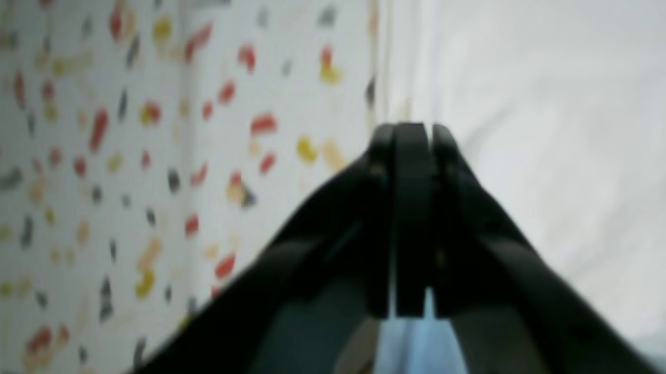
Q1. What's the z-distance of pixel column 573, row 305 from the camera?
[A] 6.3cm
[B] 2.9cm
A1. A

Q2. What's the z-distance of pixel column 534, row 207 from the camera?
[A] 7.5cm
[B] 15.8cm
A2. B

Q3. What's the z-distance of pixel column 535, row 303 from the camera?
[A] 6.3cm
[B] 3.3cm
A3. A

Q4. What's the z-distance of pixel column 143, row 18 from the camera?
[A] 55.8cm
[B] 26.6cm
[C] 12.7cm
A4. B

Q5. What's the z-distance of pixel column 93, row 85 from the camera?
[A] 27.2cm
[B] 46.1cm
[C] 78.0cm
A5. A

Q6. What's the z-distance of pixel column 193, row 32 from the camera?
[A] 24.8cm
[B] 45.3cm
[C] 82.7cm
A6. A

